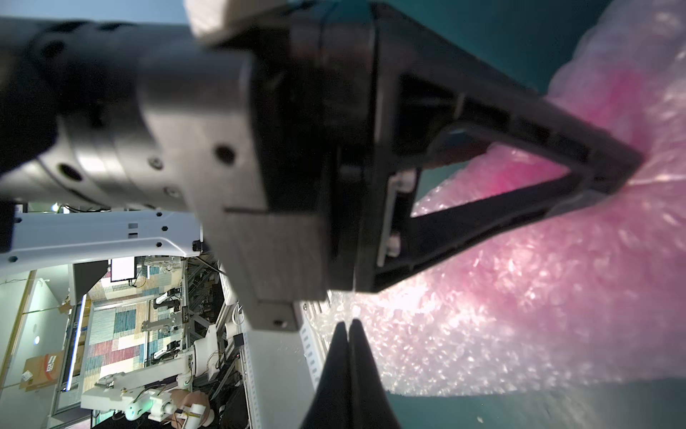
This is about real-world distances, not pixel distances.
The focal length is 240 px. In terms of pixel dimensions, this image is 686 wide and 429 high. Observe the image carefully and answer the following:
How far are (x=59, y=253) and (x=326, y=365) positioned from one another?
343 millimetres

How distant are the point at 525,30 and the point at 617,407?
20.7cm

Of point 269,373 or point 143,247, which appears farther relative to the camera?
point 269,373

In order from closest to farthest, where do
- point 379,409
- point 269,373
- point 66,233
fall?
point 379,409 < point 66,233 < point 269,373

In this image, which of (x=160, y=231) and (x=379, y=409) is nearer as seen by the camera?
(x=379, y=409)

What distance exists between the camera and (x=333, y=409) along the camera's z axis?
61mm

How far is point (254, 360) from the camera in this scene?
61.0 cm

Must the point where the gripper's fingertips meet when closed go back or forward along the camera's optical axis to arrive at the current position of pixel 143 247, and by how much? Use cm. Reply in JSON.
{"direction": "forward", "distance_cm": 18.8}

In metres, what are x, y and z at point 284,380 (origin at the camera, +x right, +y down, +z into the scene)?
(-0.108, 0.307, 0.458)

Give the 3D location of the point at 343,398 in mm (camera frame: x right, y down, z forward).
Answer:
(1, 48, 65)

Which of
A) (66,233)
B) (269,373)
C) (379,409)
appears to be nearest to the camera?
(379,409)

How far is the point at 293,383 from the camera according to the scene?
16.89 inches

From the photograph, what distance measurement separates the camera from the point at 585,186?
6.8cm

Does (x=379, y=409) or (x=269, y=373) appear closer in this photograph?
(x=379, y=409)

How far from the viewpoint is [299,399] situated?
407mm

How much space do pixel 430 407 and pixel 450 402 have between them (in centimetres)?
2.4

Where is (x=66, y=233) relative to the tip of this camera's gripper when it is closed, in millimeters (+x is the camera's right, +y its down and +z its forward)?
(-292, -24, 159)

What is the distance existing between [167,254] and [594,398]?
0.391 meters

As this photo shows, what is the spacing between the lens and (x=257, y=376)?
1.936 ft

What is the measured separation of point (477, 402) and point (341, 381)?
6.81 inches

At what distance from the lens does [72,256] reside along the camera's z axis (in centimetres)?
25.9

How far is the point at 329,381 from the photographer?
69mm

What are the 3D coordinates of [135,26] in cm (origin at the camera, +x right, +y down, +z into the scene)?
(-5.4, -4.4, 6.3)

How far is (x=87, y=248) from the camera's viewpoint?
26.2cm

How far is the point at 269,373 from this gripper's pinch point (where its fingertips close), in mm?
538
